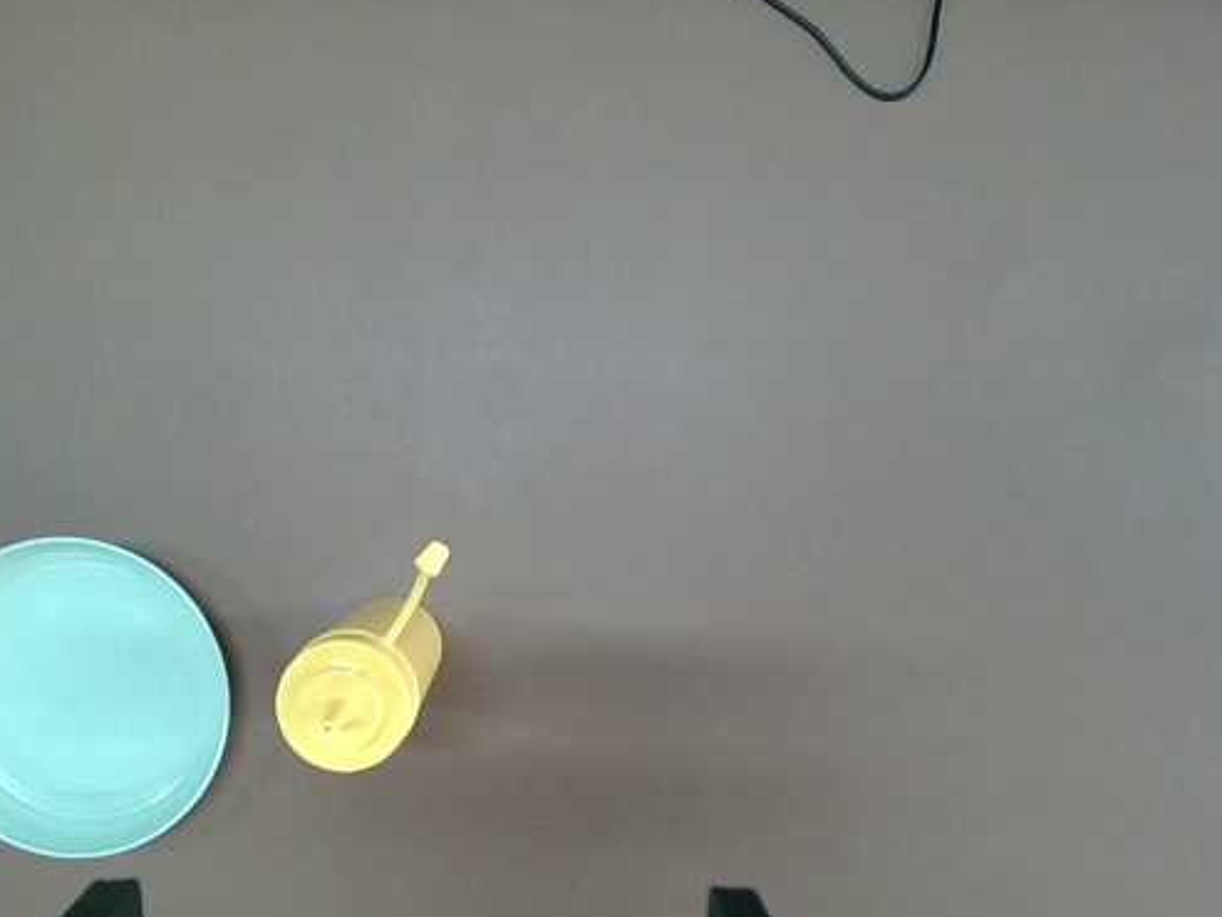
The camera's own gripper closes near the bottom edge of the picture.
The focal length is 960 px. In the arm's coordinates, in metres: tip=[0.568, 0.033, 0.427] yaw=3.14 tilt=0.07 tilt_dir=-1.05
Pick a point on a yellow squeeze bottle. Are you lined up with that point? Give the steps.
Yellow squeeze bottle: pixel (350, 692)
Where the gripper would land: (498, 622)
Error right in the image ≈ -0.061 m
Error up in the image ≈ -0.011 m
Image right, in the arm's axes = (cos(yaw), sin(yaw)) = (cos(3.14), sin(3.14)) = (-1.000, 0.002)
Image up, in the arm's axes = (-sin(yaw), cos(yaw)) = (-0.002, -1.000)
Move = error right · image right + error up · image up = -0.061 · (-1.000, 0.002) + (-0.011) · (-0.002, -1.000) = (0.061, 0.011) m
Goal = tip + move = (0.568, 0.033) + (0.061, 0.011) = (0.629, 0.044) m
Distance to move = √(0.061² + 0.011²) = 0.062 m
Lined up (within 0.02 m)? 0.062 ≥ 0.02, so no
